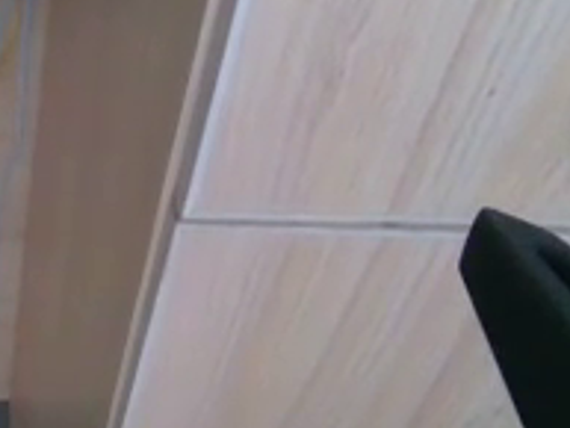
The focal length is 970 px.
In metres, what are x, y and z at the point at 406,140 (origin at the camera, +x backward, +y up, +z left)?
(-0.414, 0.028, -0.045)

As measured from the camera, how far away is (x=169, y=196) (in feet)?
1.343

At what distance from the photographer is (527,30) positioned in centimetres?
39.0

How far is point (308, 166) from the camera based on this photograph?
41.1 centimetres

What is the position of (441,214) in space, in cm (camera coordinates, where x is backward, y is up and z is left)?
(-44.8, -0.1, -6.3)

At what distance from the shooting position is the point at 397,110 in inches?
15.81

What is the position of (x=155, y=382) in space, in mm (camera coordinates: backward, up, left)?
(-491, -85, 65)

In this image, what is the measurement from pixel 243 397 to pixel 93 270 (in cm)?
12.6

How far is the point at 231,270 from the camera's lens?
1.455 feet

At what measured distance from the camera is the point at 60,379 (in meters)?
0.721

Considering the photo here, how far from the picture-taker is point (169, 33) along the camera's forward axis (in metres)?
0.404

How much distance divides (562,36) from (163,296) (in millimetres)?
188

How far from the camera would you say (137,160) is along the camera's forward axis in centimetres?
46.5

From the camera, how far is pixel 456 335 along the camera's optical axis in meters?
0.512
